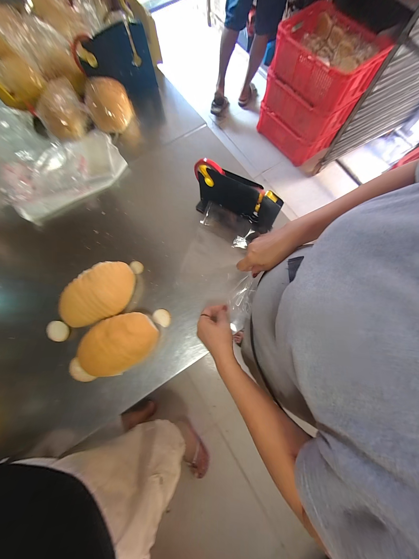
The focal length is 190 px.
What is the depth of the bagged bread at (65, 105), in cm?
56.9
